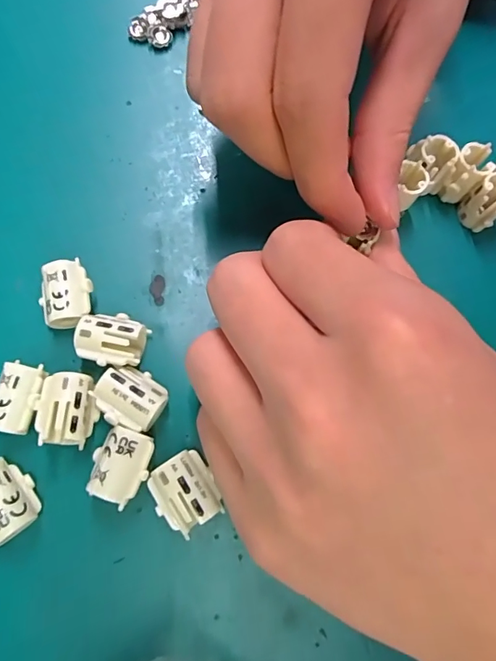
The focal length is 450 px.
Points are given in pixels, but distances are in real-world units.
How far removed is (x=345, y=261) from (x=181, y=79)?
140 mm

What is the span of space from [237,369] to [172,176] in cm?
10.0

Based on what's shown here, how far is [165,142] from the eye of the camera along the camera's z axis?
18.8 cm

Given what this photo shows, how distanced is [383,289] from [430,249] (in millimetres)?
103

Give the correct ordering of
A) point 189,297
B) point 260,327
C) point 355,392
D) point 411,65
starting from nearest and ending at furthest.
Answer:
1. point 355,392
2. point 260,327
3. point 411,65
4. point 189,297

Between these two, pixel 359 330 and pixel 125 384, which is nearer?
pixel 359 330

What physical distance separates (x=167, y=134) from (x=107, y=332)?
94mm

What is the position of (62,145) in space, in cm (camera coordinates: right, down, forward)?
(-7.9, -7.9, 18.7)

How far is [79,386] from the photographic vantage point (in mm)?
148

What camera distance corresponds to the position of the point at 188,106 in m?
0.194

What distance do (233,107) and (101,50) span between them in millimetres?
122

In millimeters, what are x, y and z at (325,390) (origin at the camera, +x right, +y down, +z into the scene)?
(16, 12, 96)

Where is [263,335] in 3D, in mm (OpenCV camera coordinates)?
(4, 1, 112)

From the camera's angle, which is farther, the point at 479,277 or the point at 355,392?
the point at 479,277

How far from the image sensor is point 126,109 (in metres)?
0.192

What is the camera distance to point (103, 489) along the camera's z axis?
0.457ft

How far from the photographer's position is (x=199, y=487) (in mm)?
143

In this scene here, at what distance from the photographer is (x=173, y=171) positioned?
7.30 inches

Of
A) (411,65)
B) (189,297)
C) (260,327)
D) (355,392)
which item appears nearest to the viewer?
(355,392)

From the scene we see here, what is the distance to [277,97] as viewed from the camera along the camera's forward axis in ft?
0.403

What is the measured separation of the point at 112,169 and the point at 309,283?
0.116 meters

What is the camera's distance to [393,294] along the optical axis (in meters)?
0.099
